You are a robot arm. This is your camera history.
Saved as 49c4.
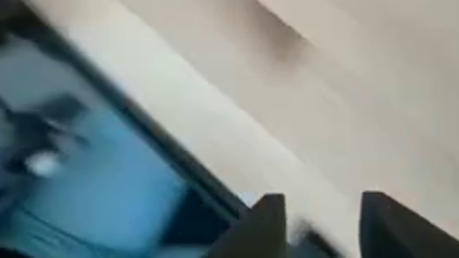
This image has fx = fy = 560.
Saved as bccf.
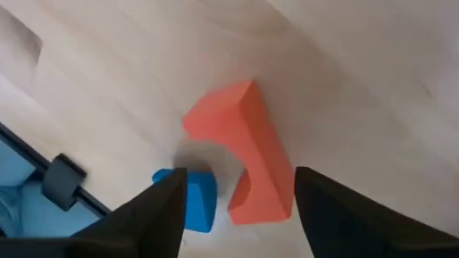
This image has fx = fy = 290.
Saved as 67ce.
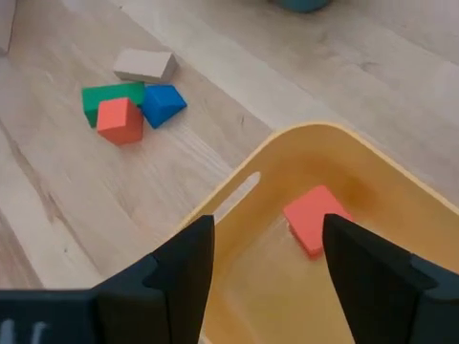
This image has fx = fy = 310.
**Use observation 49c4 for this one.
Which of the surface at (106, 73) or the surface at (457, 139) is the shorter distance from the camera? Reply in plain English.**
The surface at (457, 139), by the look of it.

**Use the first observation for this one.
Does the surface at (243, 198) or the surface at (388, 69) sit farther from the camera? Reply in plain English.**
It's the surface at (243, 198).

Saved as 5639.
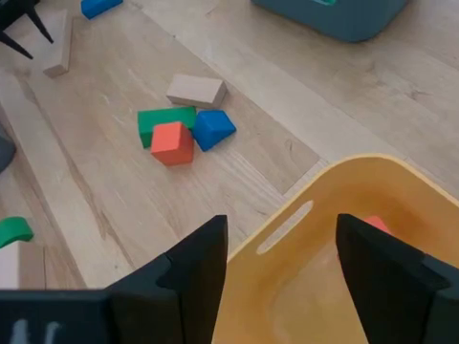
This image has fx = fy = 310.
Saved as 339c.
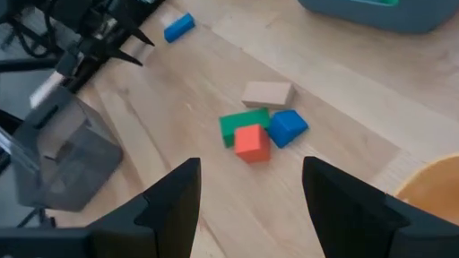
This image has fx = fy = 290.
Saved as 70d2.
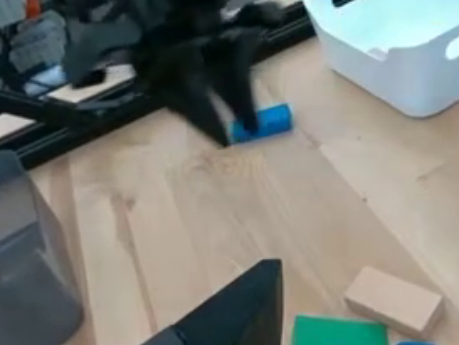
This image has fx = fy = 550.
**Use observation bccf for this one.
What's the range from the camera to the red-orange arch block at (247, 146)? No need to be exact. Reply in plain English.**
Approximately 122 millimetres.

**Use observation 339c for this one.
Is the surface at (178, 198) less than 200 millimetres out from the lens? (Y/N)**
Y.

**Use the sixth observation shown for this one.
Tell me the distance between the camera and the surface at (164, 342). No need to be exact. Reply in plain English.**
Around 71 millimetres.

